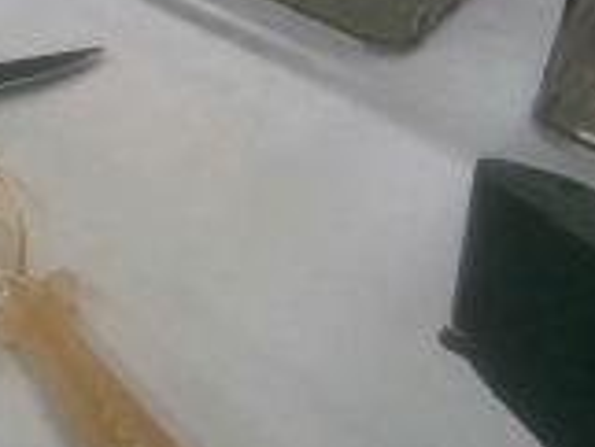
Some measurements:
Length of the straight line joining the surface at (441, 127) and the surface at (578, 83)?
1.5 inches
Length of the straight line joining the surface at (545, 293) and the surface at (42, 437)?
5.0 inches
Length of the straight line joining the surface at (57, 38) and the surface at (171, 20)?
1.6 inches
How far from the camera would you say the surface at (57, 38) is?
10.6 inches
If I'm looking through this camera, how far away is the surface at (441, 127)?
9.8 inches
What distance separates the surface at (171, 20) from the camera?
10.9 inches
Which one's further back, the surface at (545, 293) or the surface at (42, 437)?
the surface at (42, 437)
